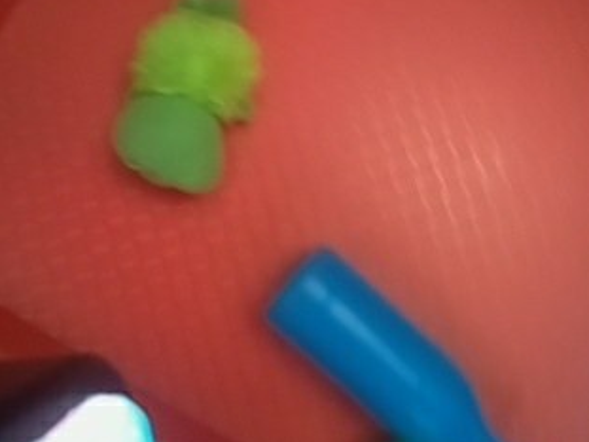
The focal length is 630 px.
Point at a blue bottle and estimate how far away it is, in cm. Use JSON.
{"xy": [330, 313], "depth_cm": 19.6}
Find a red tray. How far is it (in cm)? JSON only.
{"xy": [540, 52], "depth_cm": 24.4}
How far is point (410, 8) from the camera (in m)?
0.24
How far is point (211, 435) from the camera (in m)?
0.21
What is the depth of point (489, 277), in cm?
23.2
